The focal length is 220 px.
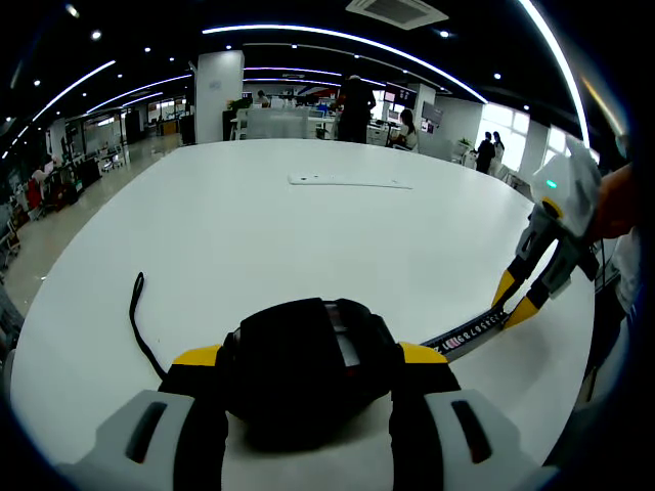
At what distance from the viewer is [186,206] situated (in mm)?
309

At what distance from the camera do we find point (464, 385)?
0.122 meters

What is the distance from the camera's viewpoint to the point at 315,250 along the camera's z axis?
248mm

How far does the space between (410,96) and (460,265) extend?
13.184 ft

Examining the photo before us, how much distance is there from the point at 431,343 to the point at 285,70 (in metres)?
7.076

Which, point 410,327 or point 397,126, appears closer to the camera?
point 410,327

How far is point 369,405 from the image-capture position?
0.381ft

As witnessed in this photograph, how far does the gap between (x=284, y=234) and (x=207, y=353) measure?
194 millimetres

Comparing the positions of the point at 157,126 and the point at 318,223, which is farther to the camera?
the point at 157,126

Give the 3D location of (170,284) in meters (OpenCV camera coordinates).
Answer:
(-0.149, 0.036, 0.179)

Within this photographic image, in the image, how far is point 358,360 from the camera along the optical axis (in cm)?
7.0

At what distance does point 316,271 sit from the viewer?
21.9 centimetres

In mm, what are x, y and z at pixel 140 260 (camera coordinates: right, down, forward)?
(-215, 13, 197)

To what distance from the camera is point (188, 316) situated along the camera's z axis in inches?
6.12

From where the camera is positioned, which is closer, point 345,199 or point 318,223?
point 318,223

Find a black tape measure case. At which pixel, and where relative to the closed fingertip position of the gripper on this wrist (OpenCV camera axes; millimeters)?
(308, 368), offset (-7, -19, -52)

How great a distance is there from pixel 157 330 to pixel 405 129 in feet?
11.389

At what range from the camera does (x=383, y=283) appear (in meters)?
0.214
